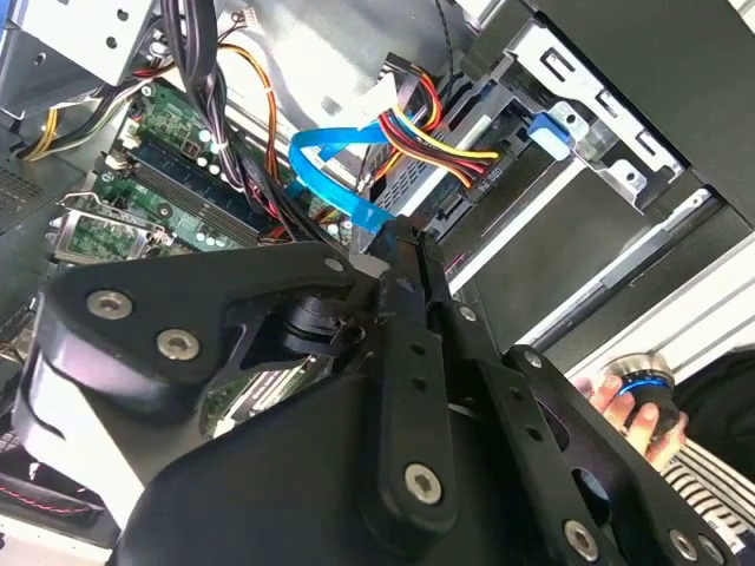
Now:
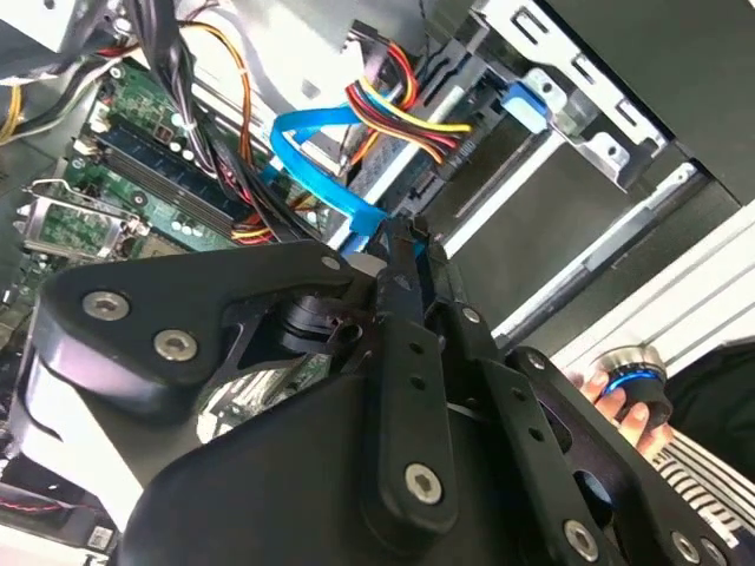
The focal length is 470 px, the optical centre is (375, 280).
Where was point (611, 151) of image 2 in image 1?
[630, 177]
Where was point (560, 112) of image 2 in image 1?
[582, 140]
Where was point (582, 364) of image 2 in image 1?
[591, 371]
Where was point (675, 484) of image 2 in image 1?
[681, 487]
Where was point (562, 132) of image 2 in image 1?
[583, 158]
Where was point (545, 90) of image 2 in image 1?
[569, 120]
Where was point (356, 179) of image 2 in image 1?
[382, 197]
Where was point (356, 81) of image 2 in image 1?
[390, 110]
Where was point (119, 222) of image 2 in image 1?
[145, 233]
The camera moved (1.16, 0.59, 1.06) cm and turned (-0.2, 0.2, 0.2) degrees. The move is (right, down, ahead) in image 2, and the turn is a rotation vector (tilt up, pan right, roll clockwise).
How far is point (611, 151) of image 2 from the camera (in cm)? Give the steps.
Match in image 1: (630, 177)
Lens distortion: small
With the camera's turn undone = (630, 177) rotated by (0.2, -0.2, -0.2) degrees = (628, 175)
Shift in y = 175 - 151 = 24 px
Pixels from centre = 175 - 280 = -105 px
Depth = (focal length · move down - pixels from centre · move ahead) / shift = (470 · 0.59 - (-105) · 1.06) / 24 = (277.3 - (-111.3)) / 24 = 388.6 / 24 = 16.2 cm
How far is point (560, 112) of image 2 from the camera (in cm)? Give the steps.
Match in image 1: (582, 140)
Lens distortion: small
With the camera's turn undone = (582, 140) rotated by (0.2, -0.2, -0.2) degrees = (580, 138)
Shift in y = 138 - 112 = 26 px
Pixels from centre = 138 - 280 = -142 px
Depth = (focal length · move down - pixels from centre · move ahead) / shift = (470 · 0.59 - (-142) · 1.06) / 26 = (277.3 - (-150.52)) / 26 = 427.82 / 26 = 16.5 cm
